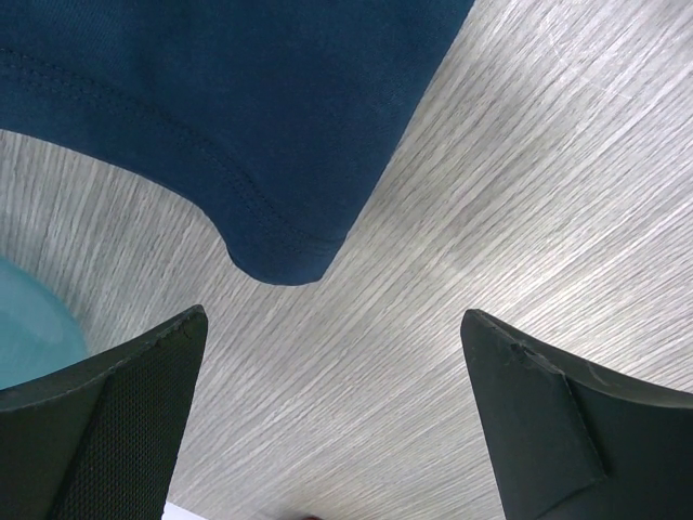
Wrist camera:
Input: Please report the distance between the lens and pixel (154,295). Give it in m. No need to be exact.
Output: 0.20
Input: Please tell me the depth of pixel (445,459) as seen from the camera. Give it in m. No need to be exact.
Output: 0.24
Input: closer to camera: pixel (459,223) or pixel (514,348)?
Output: pixel (514,348)
Input: Range to pixel (663,494), in m? No need to be exact.
Output: 0.06
Input: Depth to pixel (339,356), please. Give it in m. No need to be exact.
Output: 0.21
